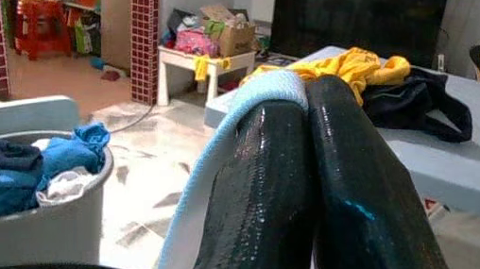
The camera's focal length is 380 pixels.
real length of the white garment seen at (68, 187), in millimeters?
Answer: close to 115 millimeters
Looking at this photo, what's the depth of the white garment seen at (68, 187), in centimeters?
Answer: 71.7 centimeters, roughly.
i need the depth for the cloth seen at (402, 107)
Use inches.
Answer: Looks like 30.3 inches.
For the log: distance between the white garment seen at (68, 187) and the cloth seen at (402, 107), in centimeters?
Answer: 66.3 centimeters or so.
